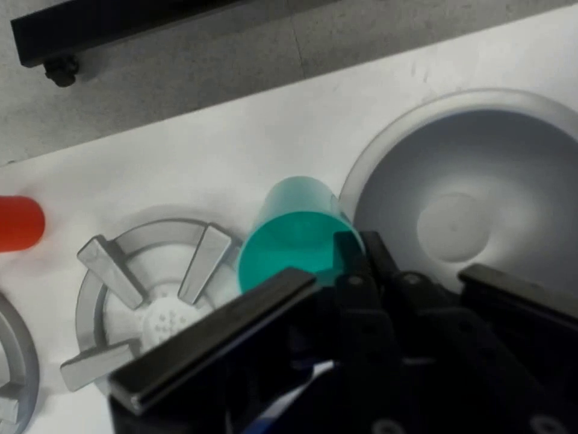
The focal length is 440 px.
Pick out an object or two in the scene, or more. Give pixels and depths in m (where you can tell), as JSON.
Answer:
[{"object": "grey sink", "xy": [507, 150], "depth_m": 0.259}, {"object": "grey stove ring", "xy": [205, 266]}, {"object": "white counter", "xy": [200, 142], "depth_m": 0.273}, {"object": "teal cup", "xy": [289, 239]}]

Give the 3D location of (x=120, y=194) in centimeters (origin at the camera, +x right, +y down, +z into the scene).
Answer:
(-10.8, -1.4, 28.2)

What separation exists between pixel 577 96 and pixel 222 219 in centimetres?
21.4

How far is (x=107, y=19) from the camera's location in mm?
656

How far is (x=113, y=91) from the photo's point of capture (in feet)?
2.503

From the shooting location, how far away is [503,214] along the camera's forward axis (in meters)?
0.272

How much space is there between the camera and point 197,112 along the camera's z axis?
27.2 centimetres

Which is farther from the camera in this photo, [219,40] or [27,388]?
[219,40]

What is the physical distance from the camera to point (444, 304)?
11.3 centimetres

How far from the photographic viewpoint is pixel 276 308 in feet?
0.367

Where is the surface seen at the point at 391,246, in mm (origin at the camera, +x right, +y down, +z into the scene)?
(65, 19, 281)

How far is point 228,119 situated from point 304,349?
0.180 meters

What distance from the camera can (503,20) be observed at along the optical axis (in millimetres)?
675

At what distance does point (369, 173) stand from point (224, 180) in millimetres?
89

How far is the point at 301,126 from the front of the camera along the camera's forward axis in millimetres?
264

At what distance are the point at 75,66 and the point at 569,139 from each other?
0.747m

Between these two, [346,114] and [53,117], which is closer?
[346,114]

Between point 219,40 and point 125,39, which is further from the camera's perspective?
point 219,40
